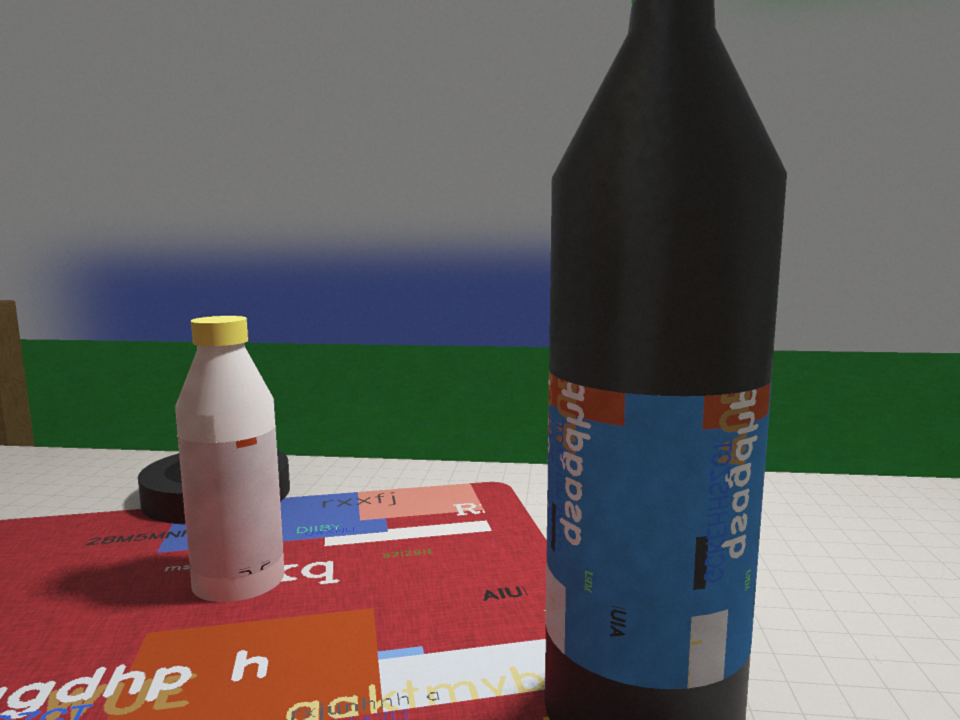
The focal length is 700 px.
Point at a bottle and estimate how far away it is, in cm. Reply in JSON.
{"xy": [229, 467], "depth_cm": 39.2}
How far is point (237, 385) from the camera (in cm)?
39.3
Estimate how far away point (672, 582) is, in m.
0.259
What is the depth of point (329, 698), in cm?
32.3
